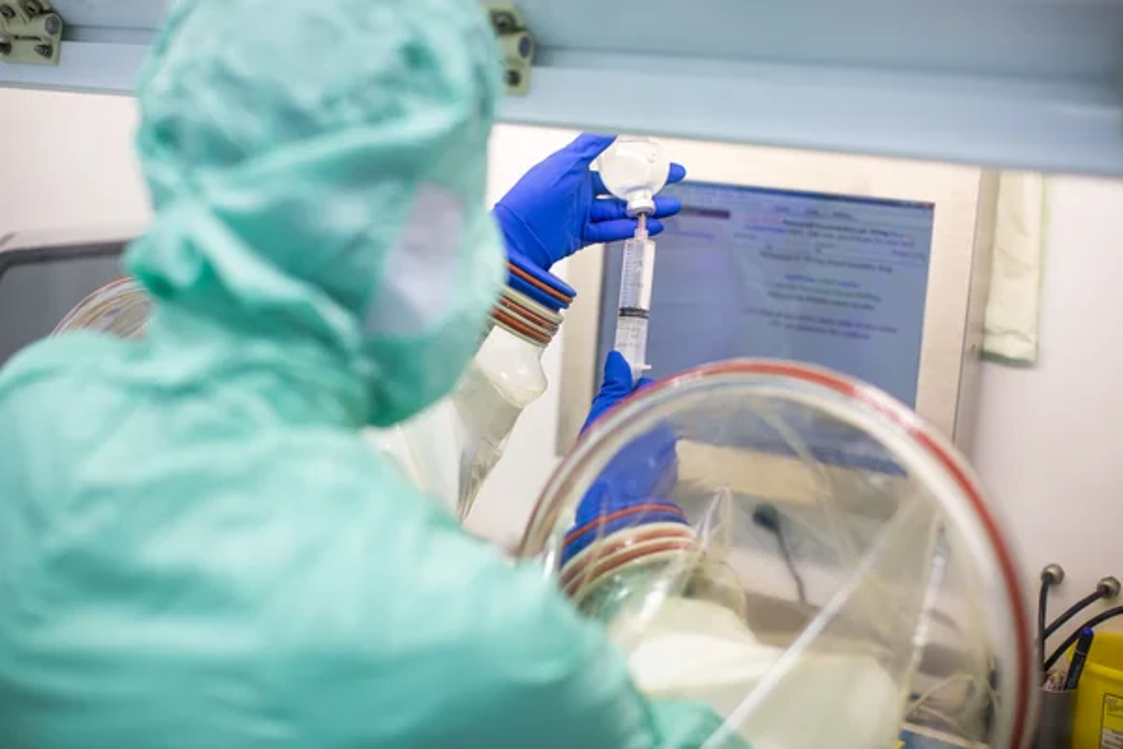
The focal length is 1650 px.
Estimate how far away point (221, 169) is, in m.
0.91
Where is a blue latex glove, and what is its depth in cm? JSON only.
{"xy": [571, 206], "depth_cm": 137.1}
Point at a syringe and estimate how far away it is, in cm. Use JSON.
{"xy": [635, 298], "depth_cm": 136.5}
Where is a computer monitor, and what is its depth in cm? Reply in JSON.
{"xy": [805, 276], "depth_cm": 171.3}
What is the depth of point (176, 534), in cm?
86.3
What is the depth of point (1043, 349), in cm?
162.4
